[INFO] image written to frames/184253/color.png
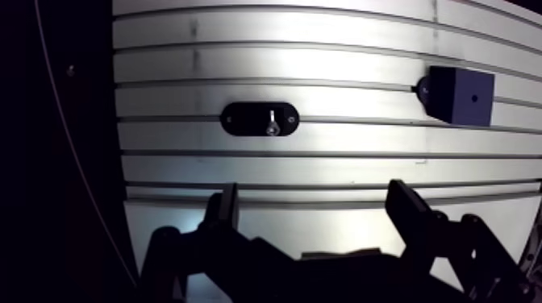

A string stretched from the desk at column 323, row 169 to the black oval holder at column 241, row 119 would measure 137 millimeters.
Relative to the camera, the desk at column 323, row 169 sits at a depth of 438 millimeters.
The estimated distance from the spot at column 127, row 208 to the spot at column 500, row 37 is 667 millimeters.
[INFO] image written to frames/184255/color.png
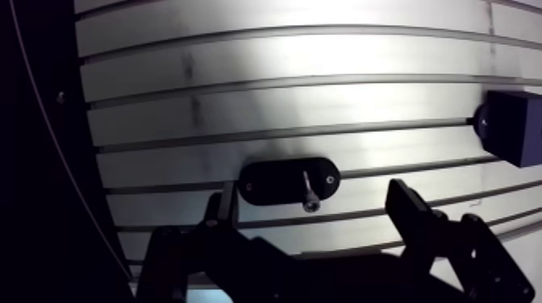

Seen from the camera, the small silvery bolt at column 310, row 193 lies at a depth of 276 millimeters.
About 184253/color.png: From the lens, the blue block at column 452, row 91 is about 337 millimeters away.
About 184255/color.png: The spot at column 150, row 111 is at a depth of 298 millimeters.
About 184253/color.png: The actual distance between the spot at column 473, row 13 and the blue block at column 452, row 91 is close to 166 millimeters.
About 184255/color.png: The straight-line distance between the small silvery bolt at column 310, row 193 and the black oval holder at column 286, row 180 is 34 millimeters.
